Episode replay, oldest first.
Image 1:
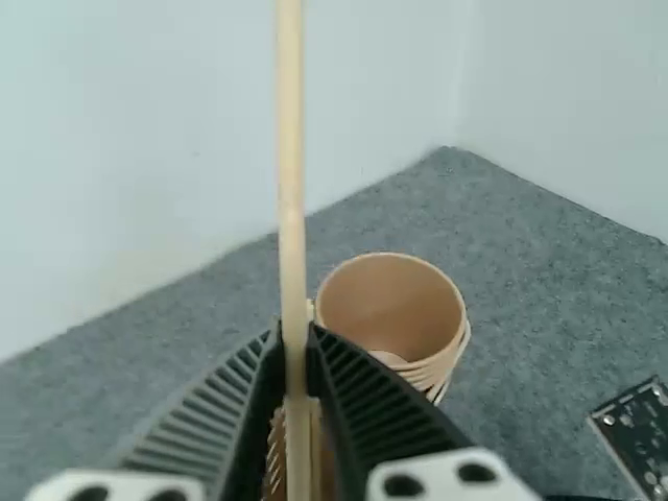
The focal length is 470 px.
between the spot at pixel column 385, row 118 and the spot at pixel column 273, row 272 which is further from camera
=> The spot at pixel column 385, row 118 is more distant.
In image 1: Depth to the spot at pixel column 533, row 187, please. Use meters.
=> 0.661 meters or so.
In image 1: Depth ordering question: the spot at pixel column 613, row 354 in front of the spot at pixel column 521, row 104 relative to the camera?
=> yes
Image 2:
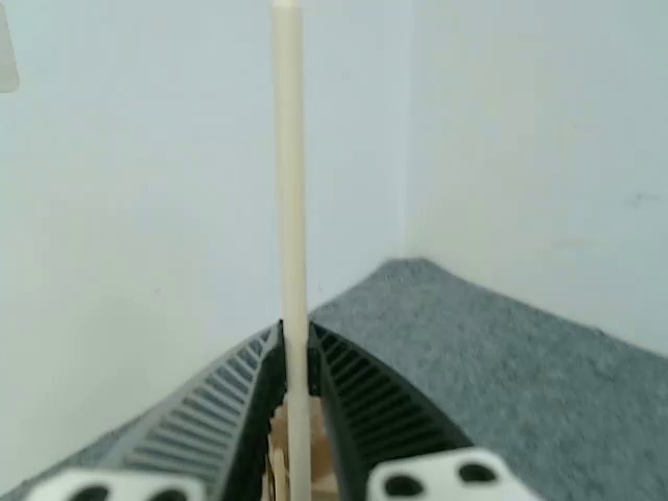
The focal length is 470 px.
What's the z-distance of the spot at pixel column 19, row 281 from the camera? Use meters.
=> 0.376 meters or so.
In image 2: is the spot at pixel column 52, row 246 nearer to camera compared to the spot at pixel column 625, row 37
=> yes
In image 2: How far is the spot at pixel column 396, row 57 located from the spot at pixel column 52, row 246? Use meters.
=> About 0.458 meters, straight-line.
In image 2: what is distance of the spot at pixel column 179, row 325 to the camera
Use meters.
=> It's 0.502 meters away.
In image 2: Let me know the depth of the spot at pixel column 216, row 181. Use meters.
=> 0.476 meters from the camera.
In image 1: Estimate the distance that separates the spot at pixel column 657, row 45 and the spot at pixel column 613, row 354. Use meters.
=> Roughly 0.322 meters in a straight line.
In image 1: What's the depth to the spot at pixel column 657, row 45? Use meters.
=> Looks like 0.486 meters.
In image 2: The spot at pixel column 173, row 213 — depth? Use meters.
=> It's roughly 0.453 meters from the lens.
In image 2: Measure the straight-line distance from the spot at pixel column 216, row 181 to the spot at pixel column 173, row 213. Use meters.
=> I'd say 0.054 meters.
